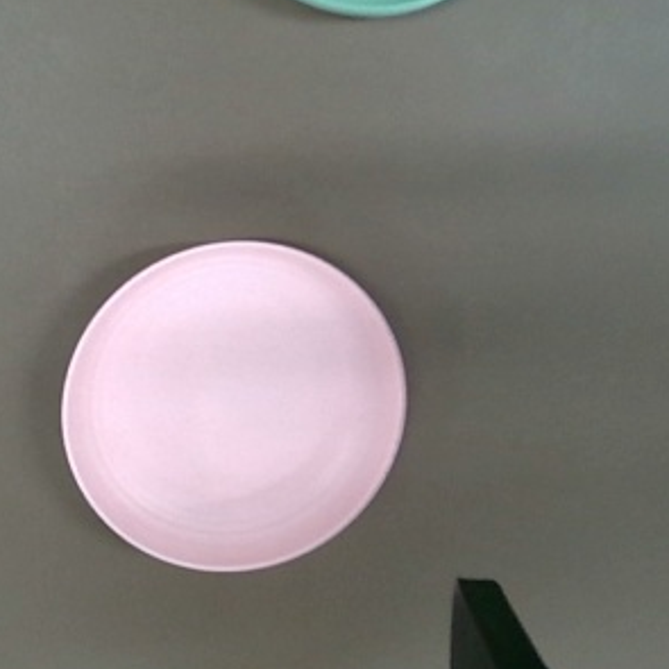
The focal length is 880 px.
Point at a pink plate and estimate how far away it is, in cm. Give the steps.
Pixel: (236, 382)
Edge pixels: (64, 407), (404, 407)
Apparent size = 404 − 64 = 340 px
Physical size ≈ 20.1 cm
Depth = focal length × physical size / apparent size = 880 × 20.1 / 340 = 52.0 cm
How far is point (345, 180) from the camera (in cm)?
51.5
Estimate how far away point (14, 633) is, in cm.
54.2
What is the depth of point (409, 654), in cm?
58.4
